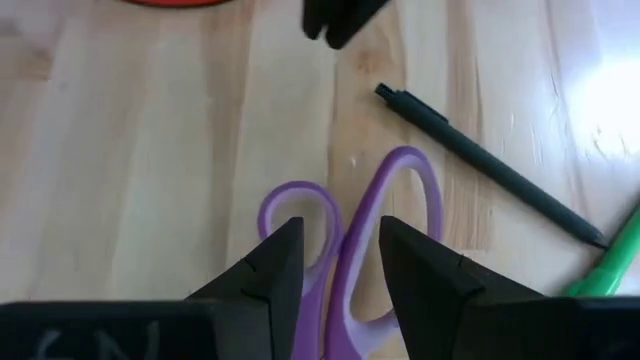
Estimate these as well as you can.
Robot, how far are your fingertips from the black pen seen at (480, 159)? (Unit: cm) Roughly is fine.
10cm

How far past the fingertips, in the pointing direction, is the green marker seen at (610, 265)? (Unit: cm) Roughly is fine.
4cm

How far should you strafe to line up with the green marker seen at (610, 265)? (Unit: cm) Roughly is fine.
Right: 14cm

I want to point straight at the green marker seen at (610, 265). In my camera view, up or down?
Down

